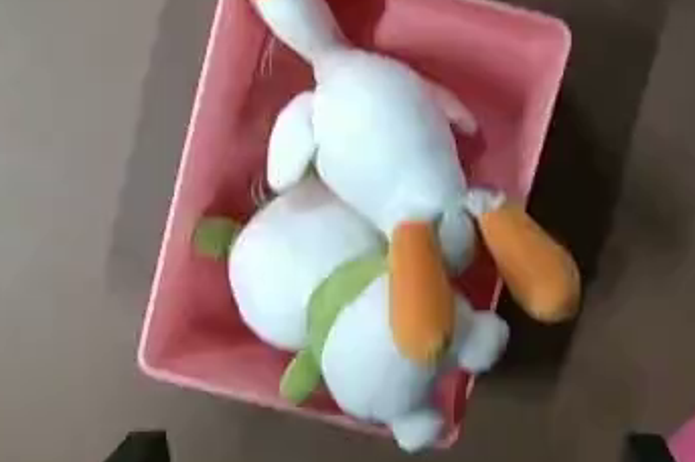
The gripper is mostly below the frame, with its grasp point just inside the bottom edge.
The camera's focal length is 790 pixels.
How far ahead of the fingertips is the white goose doll at x=309, y=260, measured along the gripper's pointing direction? In inches, please. Number only. -> 15.4
Q: lateral offset of the white goose doll at x=309, y=260 from the end effector's fingertips. In inches, please. Number only. Positive means right. -> -3.5
